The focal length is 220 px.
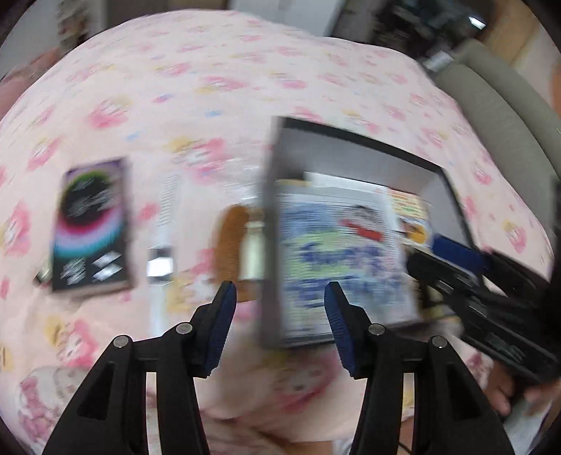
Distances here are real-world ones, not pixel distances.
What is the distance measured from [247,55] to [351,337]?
63.9 centimetres

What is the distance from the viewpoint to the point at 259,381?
175mm

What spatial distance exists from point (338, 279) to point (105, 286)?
232 mm

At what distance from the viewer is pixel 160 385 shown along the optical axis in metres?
0.05

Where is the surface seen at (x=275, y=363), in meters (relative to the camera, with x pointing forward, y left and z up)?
(0.187, 0.005, -0.132)

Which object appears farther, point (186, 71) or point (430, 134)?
point (430, 134)

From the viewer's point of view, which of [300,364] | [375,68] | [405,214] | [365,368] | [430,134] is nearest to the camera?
[365,368]

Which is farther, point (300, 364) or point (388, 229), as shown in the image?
point (388, 229)

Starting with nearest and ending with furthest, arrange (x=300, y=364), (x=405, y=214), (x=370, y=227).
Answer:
1. (x=300, y=364)
2. (x=370, y=227)
3. (x=405, y=214)

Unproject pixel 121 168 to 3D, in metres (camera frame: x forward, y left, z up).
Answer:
(0.228, 0.207, 0.078)

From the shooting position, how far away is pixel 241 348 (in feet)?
0.62

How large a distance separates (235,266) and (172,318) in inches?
3.34

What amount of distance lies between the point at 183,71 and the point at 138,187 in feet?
1.07

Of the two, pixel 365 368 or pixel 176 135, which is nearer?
pixel 365 368

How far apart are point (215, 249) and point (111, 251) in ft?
0.37

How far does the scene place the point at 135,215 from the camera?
0.704ft

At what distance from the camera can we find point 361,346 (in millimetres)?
71

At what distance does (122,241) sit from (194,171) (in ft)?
0.42

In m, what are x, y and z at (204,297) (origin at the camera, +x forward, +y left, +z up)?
(0.203, 0.075, -0.069)

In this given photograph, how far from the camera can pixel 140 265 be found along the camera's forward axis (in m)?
0.19

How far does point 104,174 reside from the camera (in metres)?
0.21

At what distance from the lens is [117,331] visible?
159 mm

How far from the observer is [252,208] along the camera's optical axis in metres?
0.26
